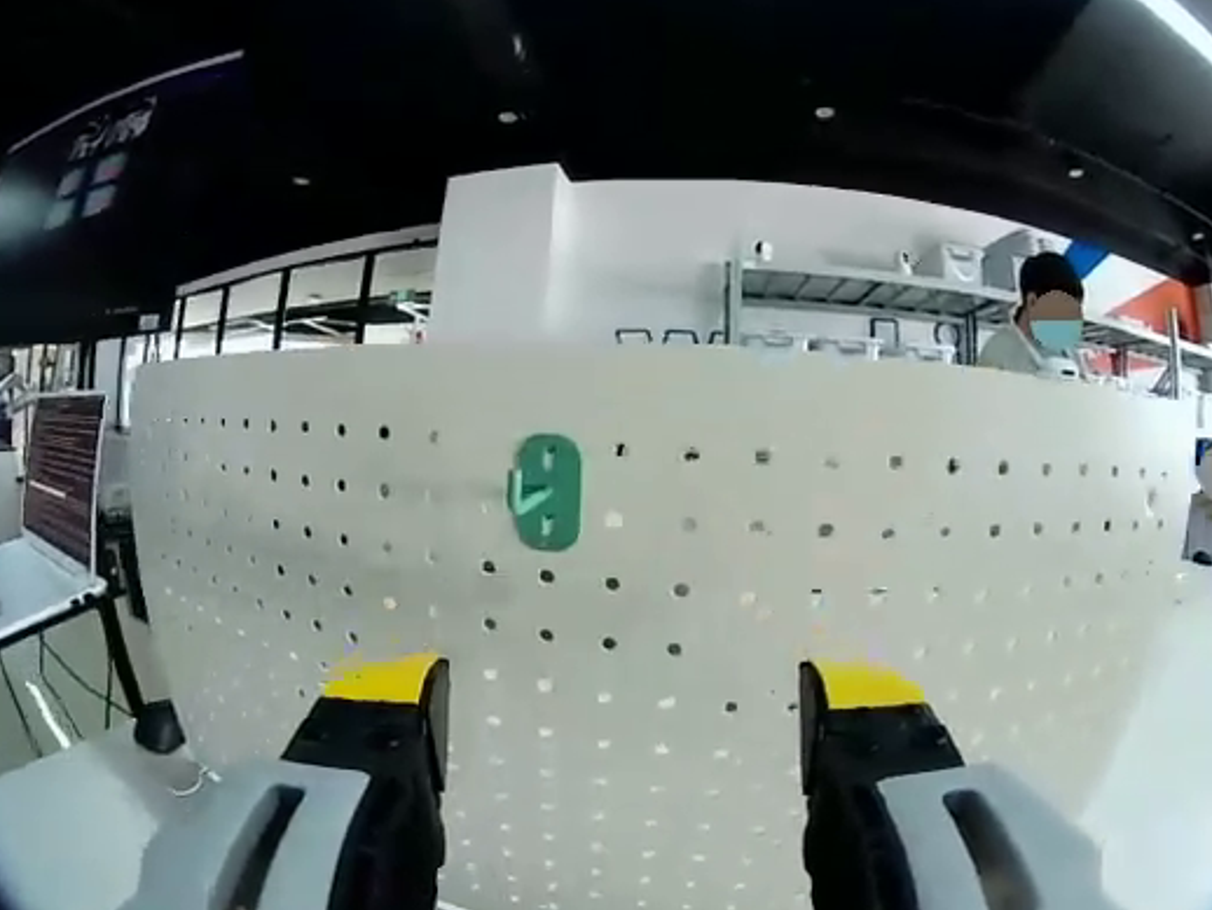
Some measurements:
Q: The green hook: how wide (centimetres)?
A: 2.8
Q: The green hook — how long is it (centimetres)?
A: 4.4
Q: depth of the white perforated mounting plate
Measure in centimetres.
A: 15.6
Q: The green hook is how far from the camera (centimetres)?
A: 18.2
